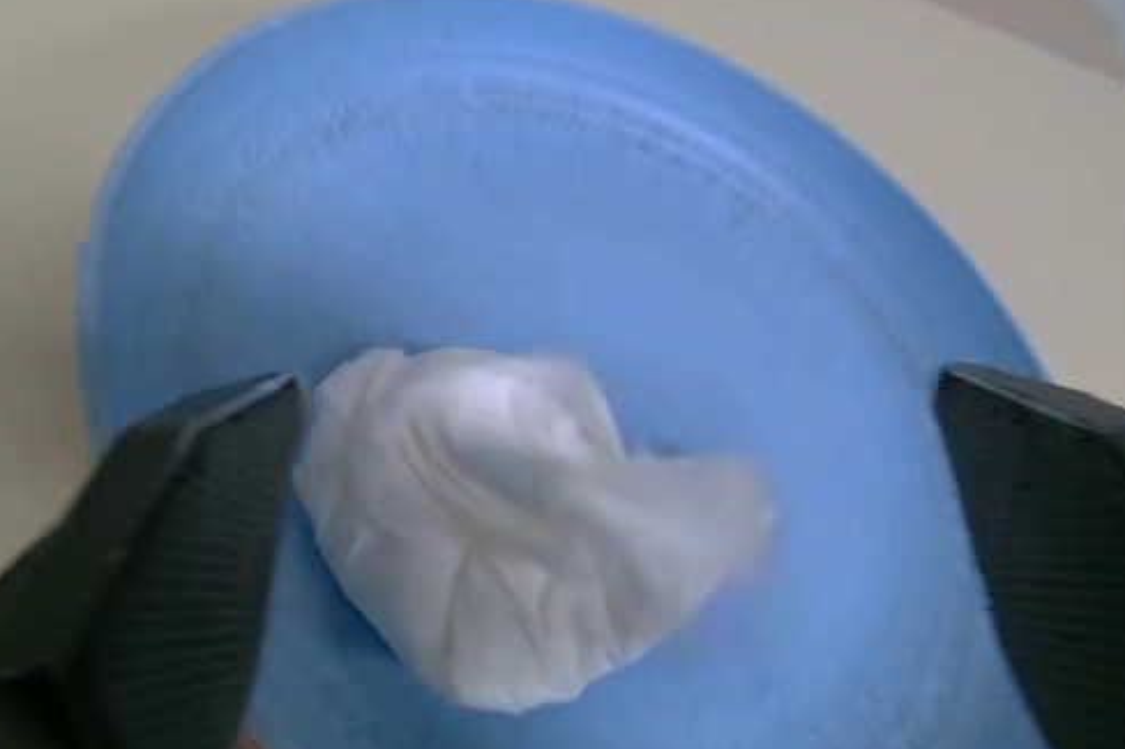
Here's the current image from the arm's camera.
(1) I'd like to know the width of the white crumpled wad at (508, 538). In mm, please. Roughly is fine.
Solution: 64
